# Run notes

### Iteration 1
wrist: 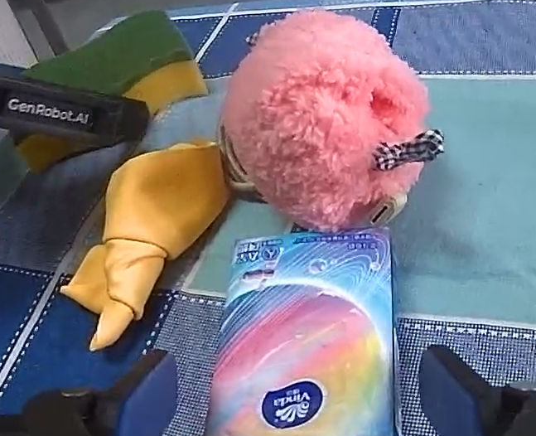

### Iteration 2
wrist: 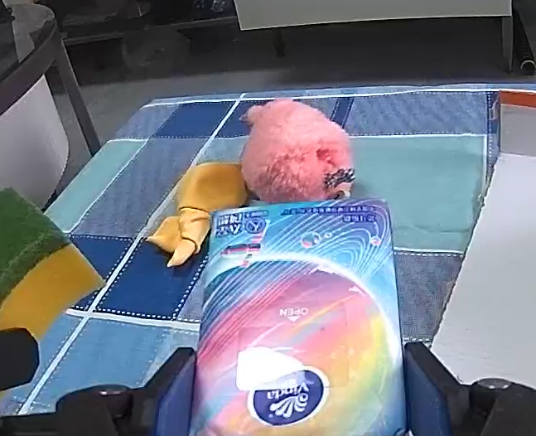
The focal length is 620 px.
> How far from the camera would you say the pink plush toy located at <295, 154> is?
36.7 cm.
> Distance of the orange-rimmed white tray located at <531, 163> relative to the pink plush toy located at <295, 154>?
17.0 cm.
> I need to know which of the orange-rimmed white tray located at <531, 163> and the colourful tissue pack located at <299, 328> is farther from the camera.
The orange-rimmed white tray.
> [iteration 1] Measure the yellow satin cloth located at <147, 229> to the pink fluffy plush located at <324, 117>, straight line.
8.3 cm.
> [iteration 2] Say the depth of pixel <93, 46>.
177.3 cm.
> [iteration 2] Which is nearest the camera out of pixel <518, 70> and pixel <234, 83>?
Pixel <518, 70>.
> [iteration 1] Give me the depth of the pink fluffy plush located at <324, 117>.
18.0 cm.
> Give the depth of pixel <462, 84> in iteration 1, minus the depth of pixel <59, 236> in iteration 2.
7.9 cm.
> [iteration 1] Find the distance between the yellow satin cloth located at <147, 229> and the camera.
22.5 cm.
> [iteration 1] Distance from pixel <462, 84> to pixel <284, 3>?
14.7 cm.
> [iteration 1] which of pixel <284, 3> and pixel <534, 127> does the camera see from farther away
Pixel <284, 3>.
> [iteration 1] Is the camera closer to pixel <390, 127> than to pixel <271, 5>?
Yes.
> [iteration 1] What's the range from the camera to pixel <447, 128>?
25.8 cm.
